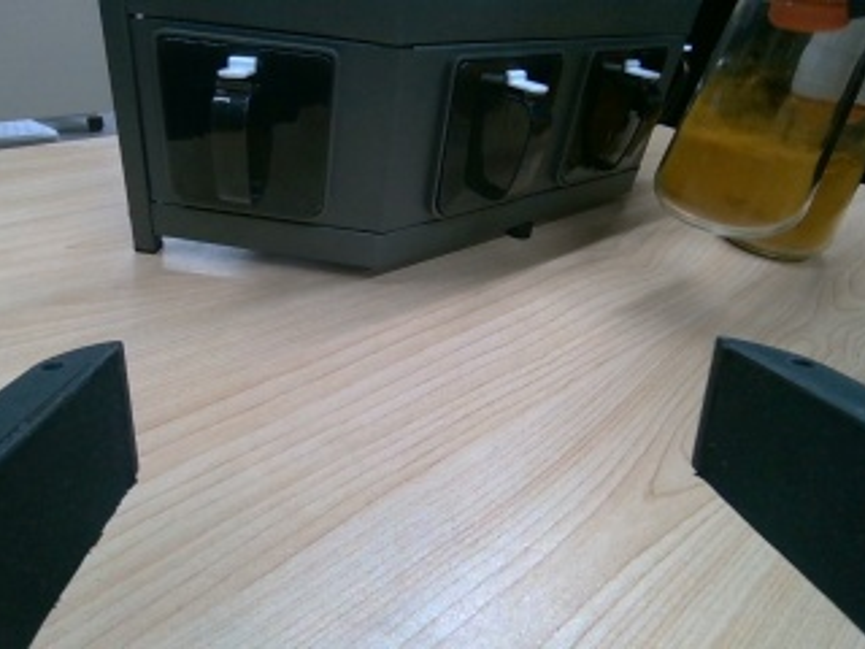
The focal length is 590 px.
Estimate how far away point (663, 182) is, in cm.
31.2
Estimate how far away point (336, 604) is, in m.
0.17
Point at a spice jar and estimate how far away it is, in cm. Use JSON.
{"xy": [750, 147], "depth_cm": 27.6}
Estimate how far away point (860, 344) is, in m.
0.31
